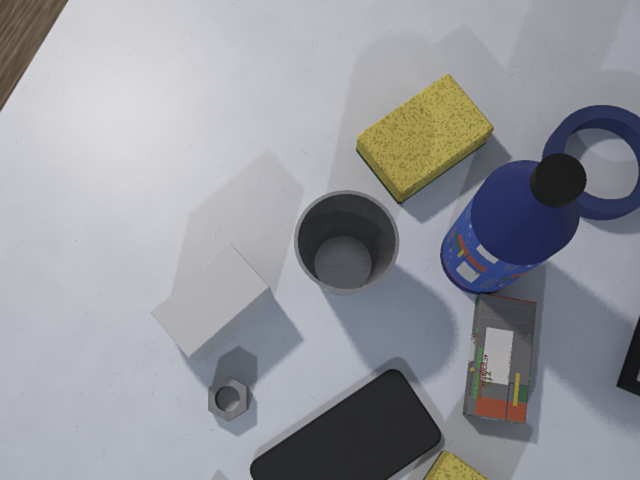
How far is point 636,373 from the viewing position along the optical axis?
0.598 metres

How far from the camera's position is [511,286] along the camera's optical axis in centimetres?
62.9

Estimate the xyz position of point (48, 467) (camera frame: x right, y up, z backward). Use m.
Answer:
(-0.226, -0.189, -0.594)

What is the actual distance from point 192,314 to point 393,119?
24.1 centimetres

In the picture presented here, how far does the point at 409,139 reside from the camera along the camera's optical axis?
2.046 ft

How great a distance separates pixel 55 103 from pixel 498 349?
0.458 metres

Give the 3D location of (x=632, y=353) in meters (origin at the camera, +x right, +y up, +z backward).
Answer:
(0.264, -0.096, -0.604)

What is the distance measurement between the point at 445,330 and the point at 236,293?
18.6 centimetres

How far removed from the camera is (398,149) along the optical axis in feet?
2.039

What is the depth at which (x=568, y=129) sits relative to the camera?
0.638 meters

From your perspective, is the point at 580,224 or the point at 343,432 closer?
the point at 343,432

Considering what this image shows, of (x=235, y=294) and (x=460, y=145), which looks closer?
(x=235, y=294)

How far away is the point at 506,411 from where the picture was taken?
58.3 centimetres

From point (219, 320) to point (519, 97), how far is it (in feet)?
1.142

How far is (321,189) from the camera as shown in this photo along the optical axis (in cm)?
65.0

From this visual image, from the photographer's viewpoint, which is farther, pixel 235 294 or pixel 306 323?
pixel 306 323

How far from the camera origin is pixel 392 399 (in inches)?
23.58
